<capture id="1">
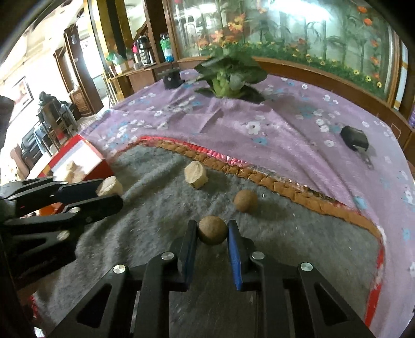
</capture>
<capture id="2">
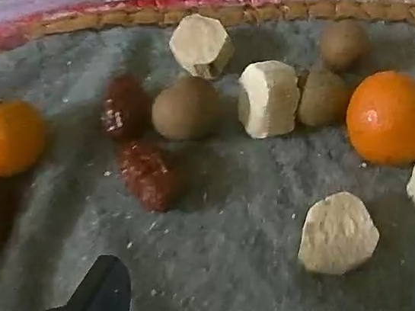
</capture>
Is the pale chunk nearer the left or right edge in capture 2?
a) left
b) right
b)
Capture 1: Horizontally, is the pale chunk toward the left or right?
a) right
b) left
b)
